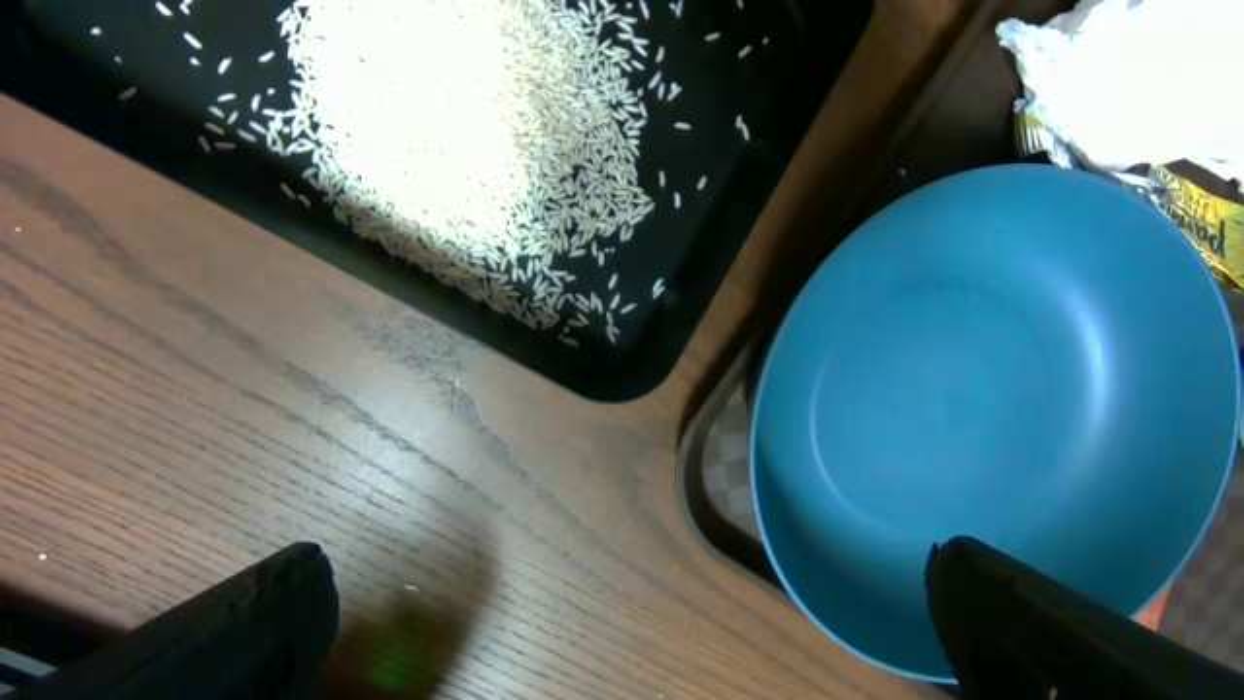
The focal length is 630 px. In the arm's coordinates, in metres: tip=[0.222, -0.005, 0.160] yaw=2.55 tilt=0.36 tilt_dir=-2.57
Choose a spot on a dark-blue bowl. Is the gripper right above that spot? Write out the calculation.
Dark-blue bowl: at (1000, 395)
Going straight down, the gripper lands at: (565, 390)
Gap right in the picture: about 0.197 m
Gap up in the picture: about -0.007 m
Picture right, in the arm's axes = (cos(yaw), sin(yaw)) = (cos(2.55), sin(2.55)) = (-0.830, 0.558)
Picture up, in the arm's axes = (-sin(yaw), cos(yaw)) = (-0.558, -0.830)
Move = gap right * picture right + gap up * picture up = 0.197 * (-0.830, 0.558) + (-0.007) * (-0.558, -0.830) = (-0.160, 0.116) m
Target = tip + move = (0.222, -0.005) + (-0.160, 0.116) = (0.062, 0.111) m
Distance to move = sqrt((-0.160)^2 + 0.116^2) = 0.198 m
Lined up (within 0.02 m)? 0.198 >= 0.02, so no
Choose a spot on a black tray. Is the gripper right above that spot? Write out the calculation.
Black tray: at (63, 74)
Going straight down, the gripper lands at: (565, 390)
Gap right in the picture: about -0.177 m
Gap up in the picture: about 0.113 m
Picture right, in the arm's axes = (cos(yaw), sin(yaw)) = (cos(2.55), sin(2.55)) = (-0.830, 0.558)
Picture up, in the arm's axes = (-sin(yaw), cos(yaw)) = (-0.558, -0.830)
Move = gap right * picture right + gap up * picture up = -0.177 * (-0.830, 0.558) + 0.113 * (-0.558, -0.830) = (0.084, -0.193) m
Target = tip + move = (0.222, -0.005) + (0.084, -0.193) = (0.306, -0.198) m
Distance to move = sqrt(0.084^2 + (-0.193)^2) = 0.210 m
Lined up (within 0.02 m)? 0.210 >= 0.02, so no
